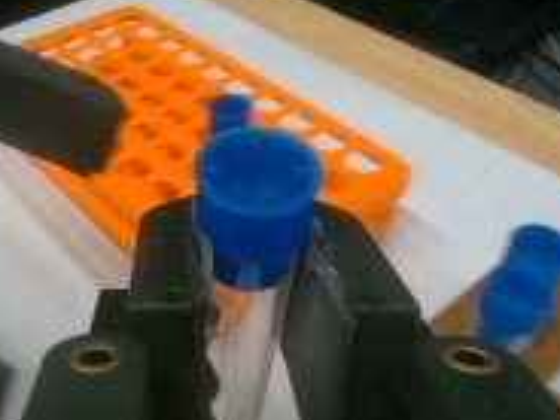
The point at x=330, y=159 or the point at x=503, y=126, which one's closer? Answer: The point at x=330, y=159
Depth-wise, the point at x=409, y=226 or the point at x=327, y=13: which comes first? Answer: The point at x=409, y=226
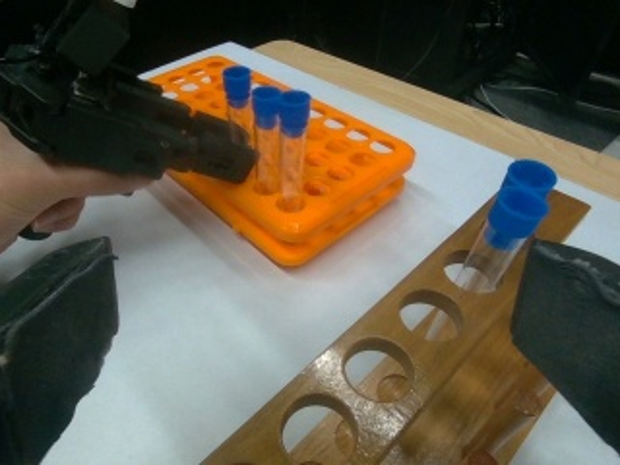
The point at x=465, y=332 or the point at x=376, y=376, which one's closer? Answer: The point at x=465, y=332
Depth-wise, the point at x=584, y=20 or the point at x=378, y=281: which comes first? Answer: The point at x=378, y=281
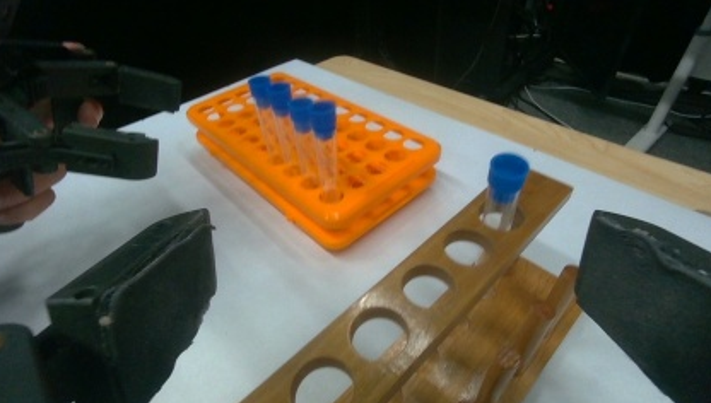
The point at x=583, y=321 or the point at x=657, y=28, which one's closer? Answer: The point at x=583, y=321
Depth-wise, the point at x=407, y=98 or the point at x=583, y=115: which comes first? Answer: The point at x=407, y=98
